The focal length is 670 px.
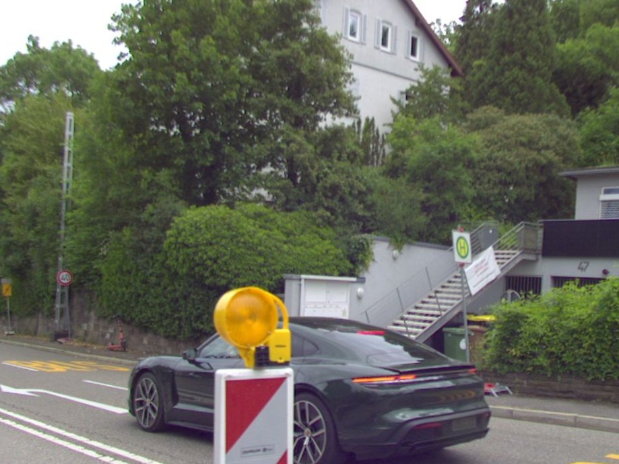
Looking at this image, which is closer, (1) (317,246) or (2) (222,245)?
(2) (222,245)

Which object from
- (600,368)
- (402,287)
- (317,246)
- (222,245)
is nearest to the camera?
(600,368)

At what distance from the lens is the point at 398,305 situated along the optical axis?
20.7 meters

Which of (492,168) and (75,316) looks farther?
(75,316)

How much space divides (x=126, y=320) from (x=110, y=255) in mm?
2425

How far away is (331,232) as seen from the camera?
65.9 feet

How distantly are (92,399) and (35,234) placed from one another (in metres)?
21.9

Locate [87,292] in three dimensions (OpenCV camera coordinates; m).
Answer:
(-8.86, 2.38, 27.20)

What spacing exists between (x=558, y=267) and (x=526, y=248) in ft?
3.90

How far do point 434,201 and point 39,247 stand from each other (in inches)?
734

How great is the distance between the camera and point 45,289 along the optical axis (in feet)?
100

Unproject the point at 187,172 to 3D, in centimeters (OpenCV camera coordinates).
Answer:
(-393, -186, 2222)

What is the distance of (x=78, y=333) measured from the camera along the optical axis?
27.6 metres

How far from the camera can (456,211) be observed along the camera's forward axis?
22877mm

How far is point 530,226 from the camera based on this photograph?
2582 centimetres

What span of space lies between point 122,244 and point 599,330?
1674cm

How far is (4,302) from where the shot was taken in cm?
3819

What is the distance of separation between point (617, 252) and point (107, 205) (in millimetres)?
17970

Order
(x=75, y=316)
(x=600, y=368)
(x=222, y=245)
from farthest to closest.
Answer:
(x=75, y=316) → (x=222, y=245) → (x=600, y=368)

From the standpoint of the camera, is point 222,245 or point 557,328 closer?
point 557,328

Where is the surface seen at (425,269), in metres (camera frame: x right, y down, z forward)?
(3.81, 1.19, 21.83)

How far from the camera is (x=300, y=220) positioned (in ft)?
64.7

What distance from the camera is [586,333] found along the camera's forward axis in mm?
10622
